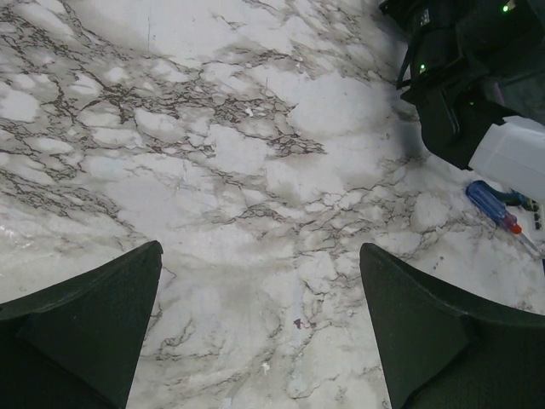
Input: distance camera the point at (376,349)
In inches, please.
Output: 13.3
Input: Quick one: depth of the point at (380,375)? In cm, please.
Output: 33.6
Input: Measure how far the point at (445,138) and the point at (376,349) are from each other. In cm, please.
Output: 22.7
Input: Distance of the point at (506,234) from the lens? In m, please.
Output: 0.504
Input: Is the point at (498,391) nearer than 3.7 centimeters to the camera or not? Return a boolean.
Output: false
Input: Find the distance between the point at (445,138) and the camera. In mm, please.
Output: 339
